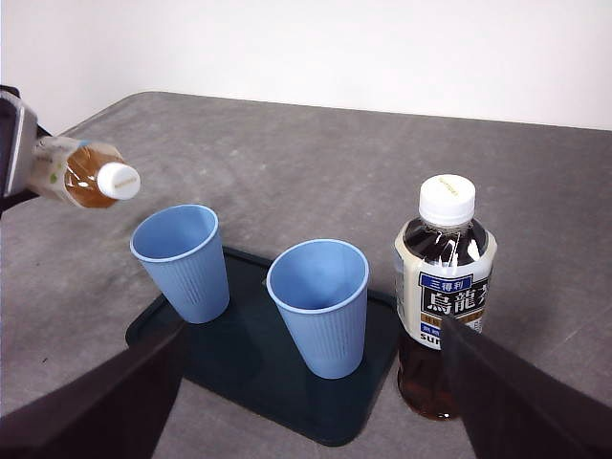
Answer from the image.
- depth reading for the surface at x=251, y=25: 79.1cm.
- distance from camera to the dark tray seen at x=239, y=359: 41.6cm.
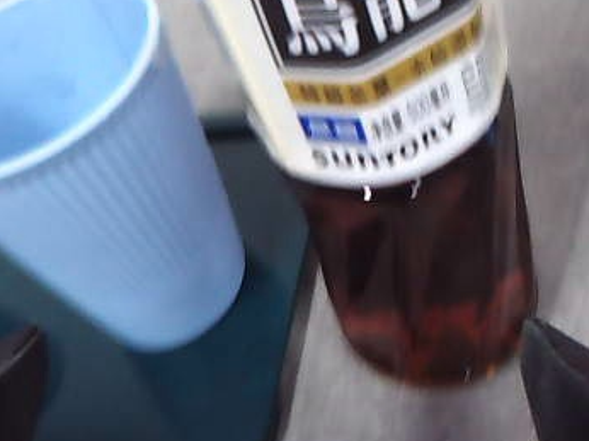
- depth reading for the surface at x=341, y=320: 24.8cm.
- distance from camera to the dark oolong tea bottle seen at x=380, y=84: 16.1cm.
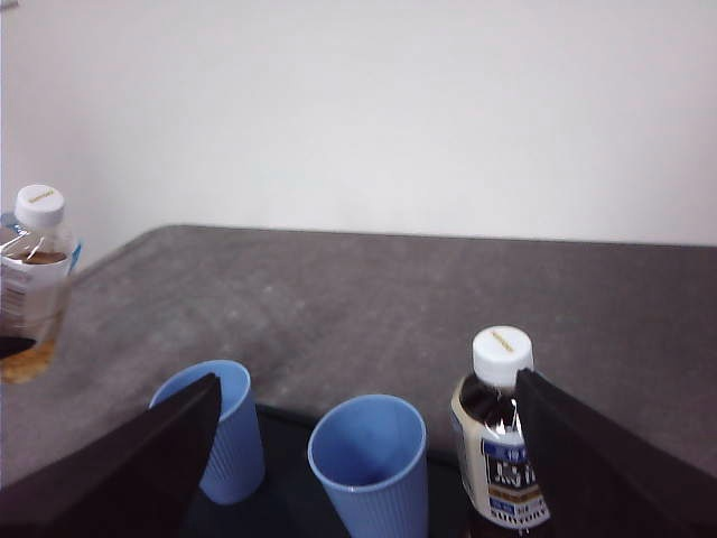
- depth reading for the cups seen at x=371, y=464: 40.4cm.
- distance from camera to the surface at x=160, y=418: 9.6cm.
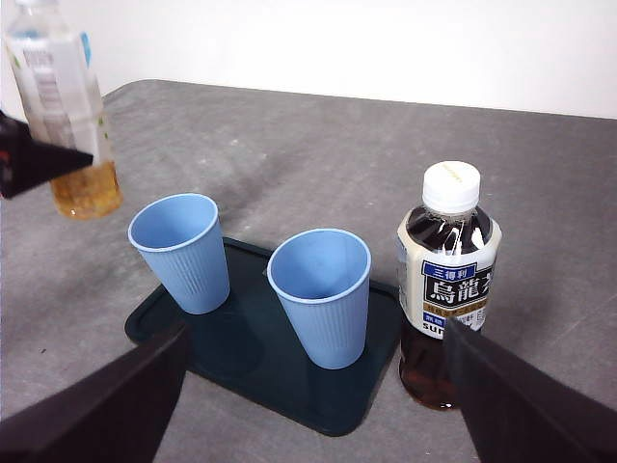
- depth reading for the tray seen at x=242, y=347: 41.7cm.
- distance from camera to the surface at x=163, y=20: 87.4cm.
